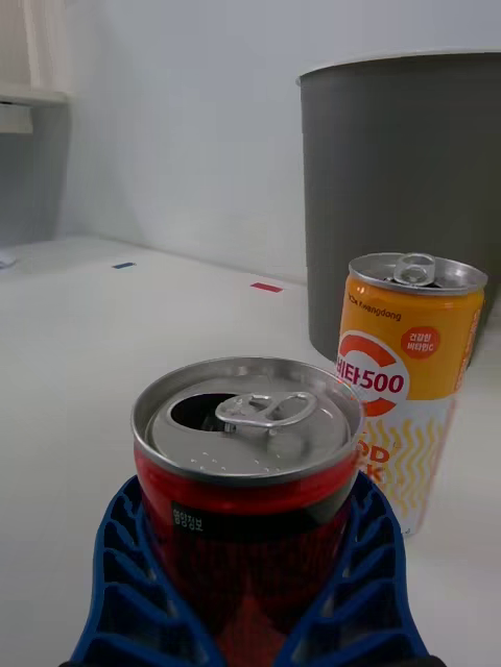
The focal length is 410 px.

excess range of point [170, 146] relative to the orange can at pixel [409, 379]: 500mm
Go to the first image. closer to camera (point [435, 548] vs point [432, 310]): Point [432, 310]
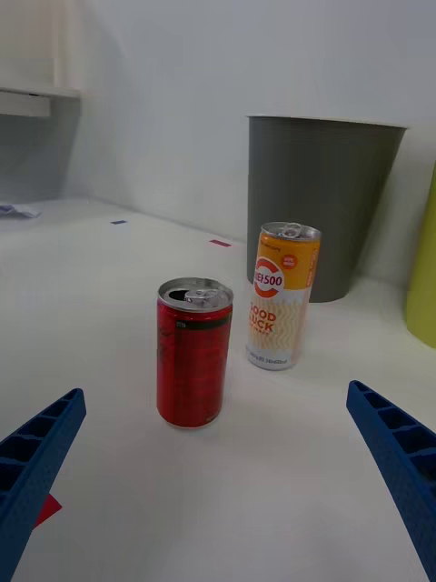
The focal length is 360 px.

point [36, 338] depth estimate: 367mm
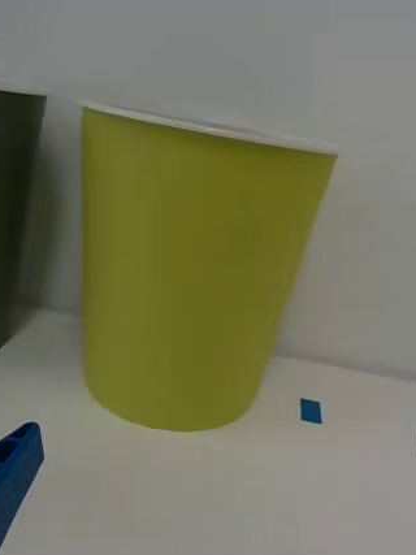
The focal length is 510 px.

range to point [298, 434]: 424mm
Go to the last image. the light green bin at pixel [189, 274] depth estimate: 350mm
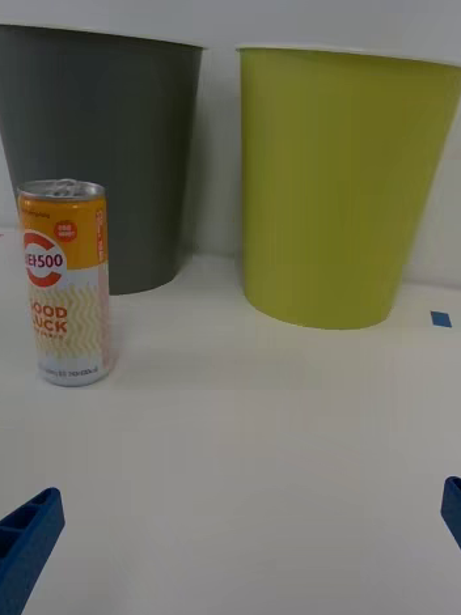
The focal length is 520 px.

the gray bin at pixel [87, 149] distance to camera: 458mm
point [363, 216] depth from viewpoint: 436mm
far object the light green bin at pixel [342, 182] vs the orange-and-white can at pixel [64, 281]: The light green bin
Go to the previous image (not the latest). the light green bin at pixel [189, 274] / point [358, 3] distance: 293mm
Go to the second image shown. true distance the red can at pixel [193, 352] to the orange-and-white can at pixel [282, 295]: 109mm
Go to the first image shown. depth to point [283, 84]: 498mm
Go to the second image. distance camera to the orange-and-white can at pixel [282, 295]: 308mm
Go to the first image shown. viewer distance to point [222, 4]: 514mm
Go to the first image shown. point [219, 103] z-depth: 569mm
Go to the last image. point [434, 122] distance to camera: 414mm
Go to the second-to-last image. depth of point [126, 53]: 473mm
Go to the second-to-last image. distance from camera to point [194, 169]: 317mm
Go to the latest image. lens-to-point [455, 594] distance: 226mm
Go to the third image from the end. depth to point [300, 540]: 204mm
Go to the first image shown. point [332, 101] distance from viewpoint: 278mm
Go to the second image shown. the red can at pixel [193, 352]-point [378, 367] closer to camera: The red can at pixel [193, 352]
